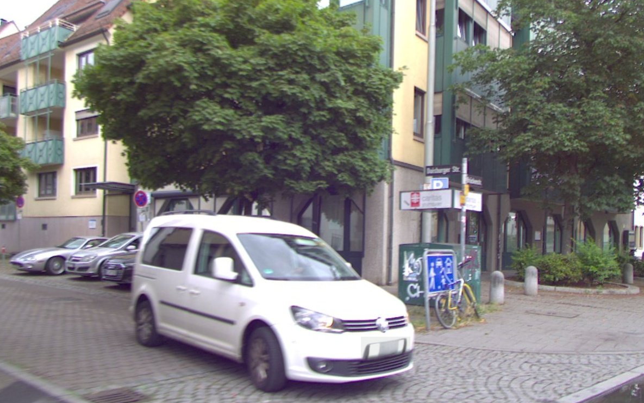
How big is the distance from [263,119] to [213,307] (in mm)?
5319

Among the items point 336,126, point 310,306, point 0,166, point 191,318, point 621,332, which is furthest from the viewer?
point 0,166

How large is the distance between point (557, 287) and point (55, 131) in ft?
87.4

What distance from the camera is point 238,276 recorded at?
5.68 meters

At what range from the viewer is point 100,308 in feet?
34.7

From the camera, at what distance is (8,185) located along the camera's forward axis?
24.2 meters

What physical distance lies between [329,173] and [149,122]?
4403 millimetres

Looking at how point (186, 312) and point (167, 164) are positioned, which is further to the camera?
point (167, 164)

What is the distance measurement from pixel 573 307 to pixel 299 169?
21.7 feet

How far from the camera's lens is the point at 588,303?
12378mm

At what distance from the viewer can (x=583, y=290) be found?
1458cm

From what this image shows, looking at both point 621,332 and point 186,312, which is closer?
point 186,312

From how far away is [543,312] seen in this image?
36.0ft

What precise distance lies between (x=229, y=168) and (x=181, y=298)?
17.4ft

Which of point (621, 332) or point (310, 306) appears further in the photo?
point (621, 332)

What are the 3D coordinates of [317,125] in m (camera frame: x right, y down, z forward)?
(-0.11, -1.52, 11.38)

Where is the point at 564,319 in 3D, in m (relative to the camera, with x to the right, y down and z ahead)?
(4.52, 2.12, 10.06)

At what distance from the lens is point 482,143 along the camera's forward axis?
19.4 metres

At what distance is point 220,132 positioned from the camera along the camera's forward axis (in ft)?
36.7

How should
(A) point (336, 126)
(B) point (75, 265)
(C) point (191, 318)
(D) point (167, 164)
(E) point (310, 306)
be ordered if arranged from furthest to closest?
(B) point (75, 265)
(D) point (167, 164)
(A) point (336, 126)
(C) point (191, 318)
(E) point (310, 306)

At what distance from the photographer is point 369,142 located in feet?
41.5

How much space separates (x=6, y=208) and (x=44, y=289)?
64.3 feet

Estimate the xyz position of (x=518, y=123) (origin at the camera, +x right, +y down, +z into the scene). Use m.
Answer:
(5.65, -2.15, 15.88)
